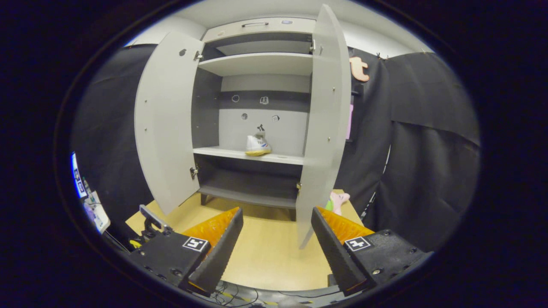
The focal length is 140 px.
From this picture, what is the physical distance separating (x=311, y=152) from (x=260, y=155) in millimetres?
223

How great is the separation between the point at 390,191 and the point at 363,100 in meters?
0.82

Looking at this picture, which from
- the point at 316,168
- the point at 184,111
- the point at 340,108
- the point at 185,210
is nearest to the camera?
the point at 340,108

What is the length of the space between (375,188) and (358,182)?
212mm

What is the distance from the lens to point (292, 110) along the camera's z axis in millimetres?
662

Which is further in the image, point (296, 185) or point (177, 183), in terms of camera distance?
point (296, 185)

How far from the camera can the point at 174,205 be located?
0.39 m

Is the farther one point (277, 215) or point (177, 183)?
point (277, 215)

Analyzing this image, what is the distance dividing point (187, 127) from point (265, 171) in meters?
0.50

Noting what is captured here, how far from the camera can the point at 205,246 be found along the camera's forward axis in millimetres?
65

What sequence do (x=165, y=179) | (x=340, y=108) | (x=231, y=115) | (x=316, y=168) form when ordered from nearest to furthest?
1. (x=340, y=108)
2. (x=316, y=168)
3. (x=165, y=179)
4. (x=231, y=115)

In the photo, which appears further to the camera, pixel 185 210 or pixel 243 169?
pixel 243 169

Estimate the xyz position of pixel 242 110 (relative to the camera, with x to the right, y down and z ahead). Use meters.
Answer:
(-0.178, -0.291, 0.688)

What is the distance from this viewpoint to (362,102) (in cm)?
77.8

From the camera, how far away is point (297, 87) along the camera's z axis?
61.4 cm

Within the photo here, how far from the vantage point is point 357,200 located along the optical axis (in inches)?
40.52

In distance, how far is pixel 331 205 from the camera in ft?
2.10

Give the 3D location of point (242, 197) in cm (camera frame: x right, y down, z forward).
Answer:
(-13.9, 19.0, 54.4)

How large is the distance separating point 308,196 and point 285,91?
0.58 m

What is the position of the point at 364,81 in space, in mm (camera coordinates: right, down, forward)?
(676, -653, 714)

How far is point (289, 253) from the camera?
14.79 inches

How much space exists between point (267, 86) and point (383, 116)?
2.895 feet

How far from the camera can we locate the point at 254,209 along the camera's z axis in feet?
2.06
